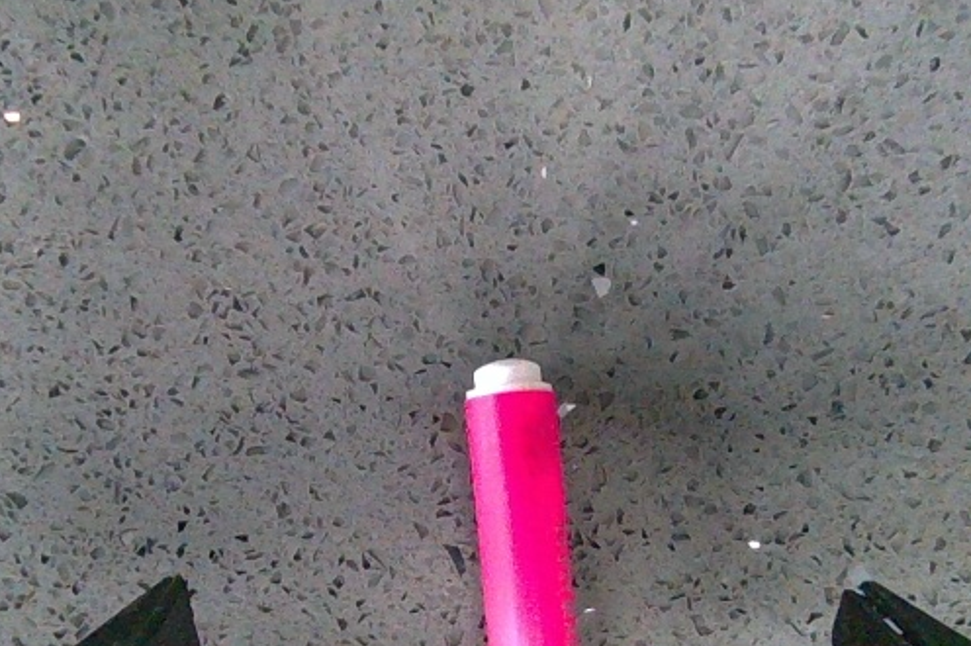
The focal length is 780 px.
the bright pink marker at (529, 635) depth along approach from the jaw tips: 1.7 cm.
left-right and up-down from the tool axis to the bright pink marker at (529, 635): Right by 0.7 cm, down by 2.3 cm.
